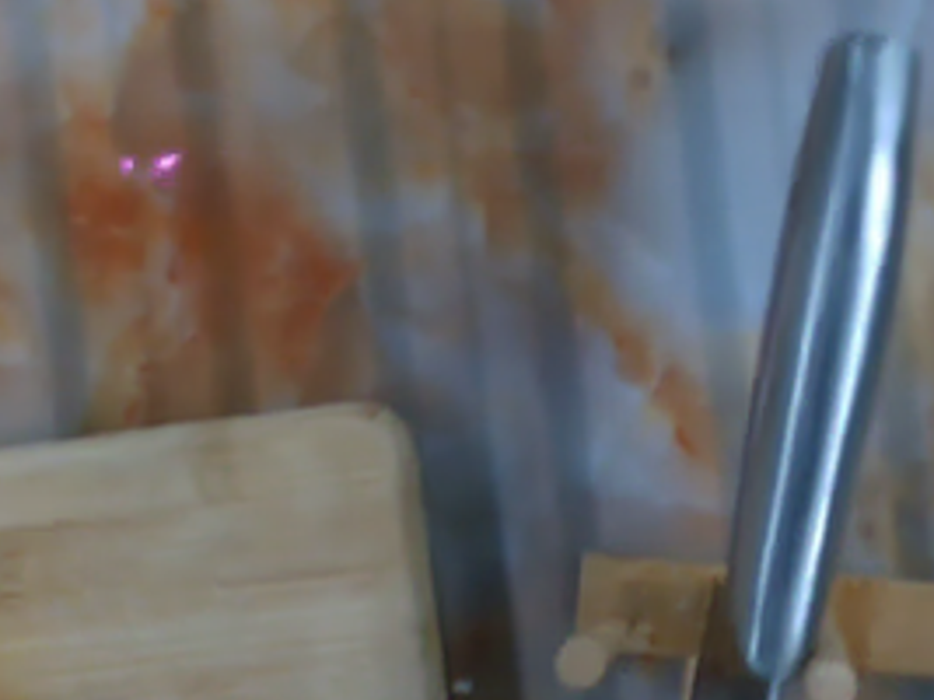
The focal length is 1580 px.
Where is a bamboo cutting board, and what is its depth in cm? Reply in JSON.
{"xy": [131, 593], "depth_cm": 37.2}
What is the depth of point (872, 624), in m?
0.37
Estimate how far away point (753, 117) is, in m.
0.38
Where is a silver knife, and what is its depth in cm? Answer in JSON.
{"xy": [823, 337], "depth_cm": 28.3}
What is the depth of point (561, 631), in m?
0.38
